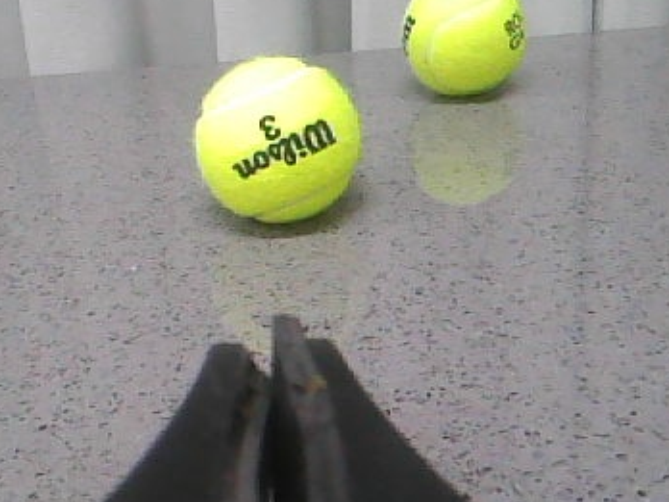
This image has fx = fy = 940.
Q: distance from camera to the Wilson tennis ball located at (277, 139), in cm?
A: 36.9 cm from the camera.
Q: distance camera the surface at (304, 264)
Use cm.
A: The depth is 36.6 cm.
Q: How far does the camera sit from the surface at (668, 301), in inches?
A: 12.7 in, roughly.
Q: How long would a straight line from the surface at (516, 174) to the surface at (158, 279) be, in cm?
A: approx 17.3 cm
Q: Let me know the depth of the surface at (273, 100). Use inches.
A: Depth: 14.7 in.
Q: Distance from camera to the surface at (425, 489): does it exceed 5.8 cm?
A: Yes
